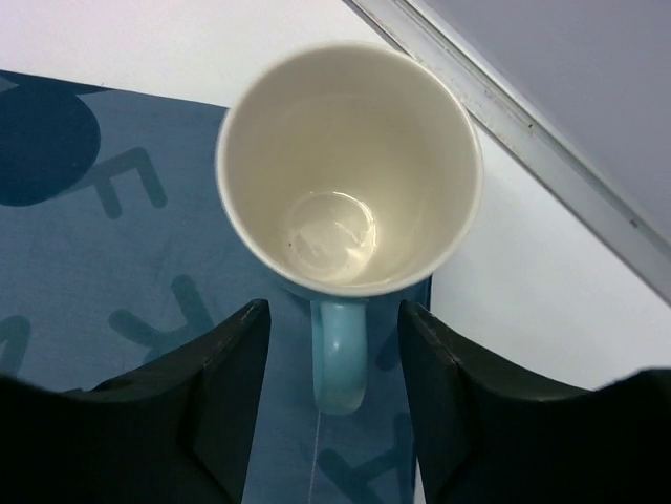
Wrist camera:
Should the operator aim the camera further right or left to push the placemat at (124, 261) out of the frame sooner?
right

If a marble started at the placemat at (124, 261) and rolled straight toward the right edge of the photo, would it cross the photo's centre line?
yes

